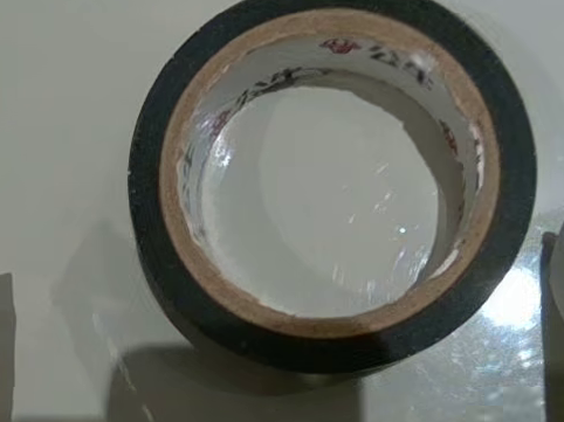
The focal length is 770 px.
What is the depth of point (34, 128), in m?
0.155
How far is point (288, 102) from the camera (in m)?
0.149
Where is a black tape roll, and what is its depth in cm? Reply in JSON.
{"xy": [321, 355], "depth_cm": 12.5}
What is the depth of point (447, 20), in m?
0.131
